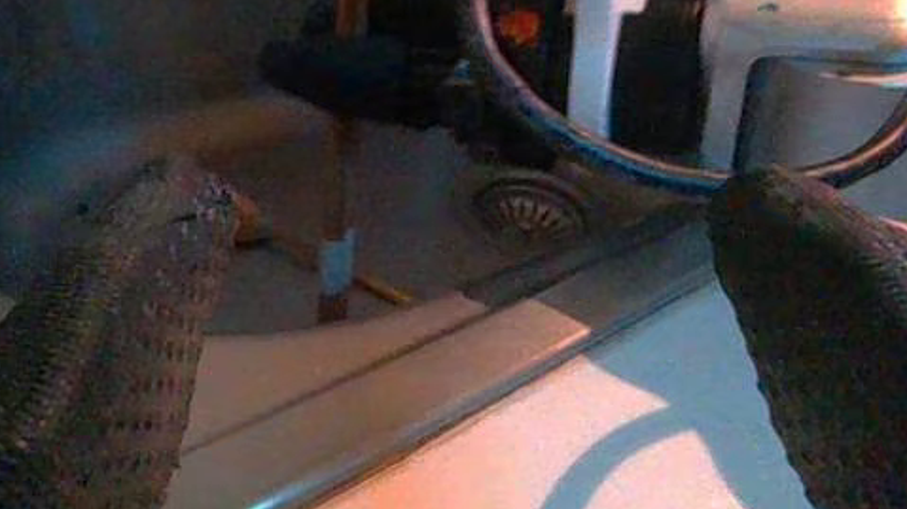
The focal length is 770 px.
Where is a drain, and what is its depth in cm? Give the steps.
Position in the image: (527, 209)
Edges: (474, 213), (584, 204)
Size in the image = √((584 − 474)² + (213 − 204)²) = 110 px
Actual size ≈ 8.3 cm
Distance from the camera = focal length × actual size ÷ size in the image = 770 × 8.3 ÷ 110 = 58.1 cm
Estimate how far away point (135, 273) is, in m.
0.07
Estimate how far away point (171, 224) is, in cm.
8.2
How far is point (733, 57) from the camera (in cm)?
19.5
